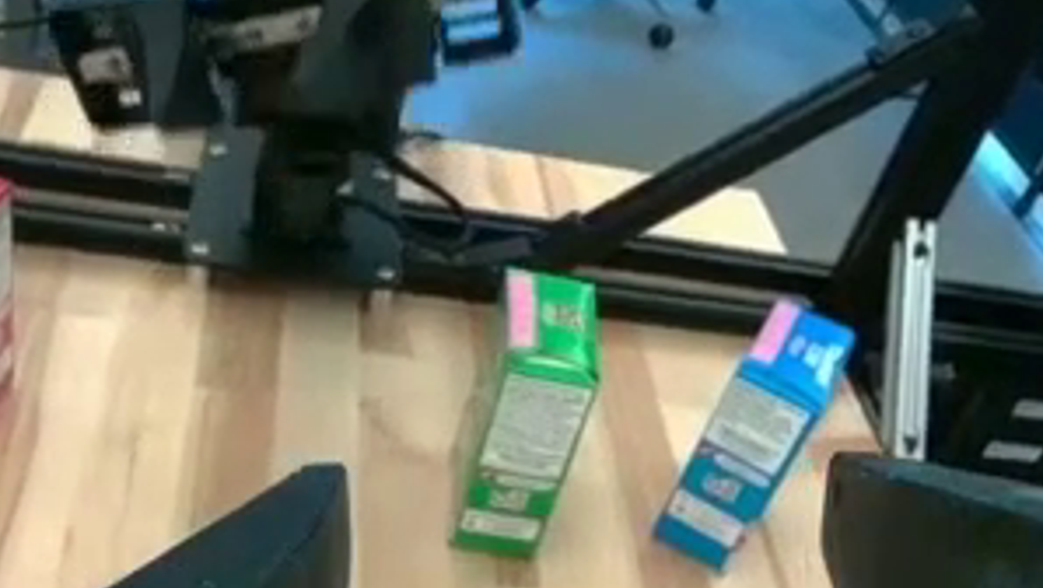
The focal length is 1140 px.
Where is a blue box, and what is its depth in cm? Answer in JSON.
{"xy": [785, 386], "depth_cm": 52.2}
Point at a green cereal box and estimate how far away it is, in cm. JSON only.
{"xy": [533, 397], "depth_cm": 49.2}
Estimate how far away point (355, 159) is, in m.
0.734
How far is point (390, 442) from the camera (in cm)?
60.5
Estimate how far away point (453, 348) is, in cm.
68.2
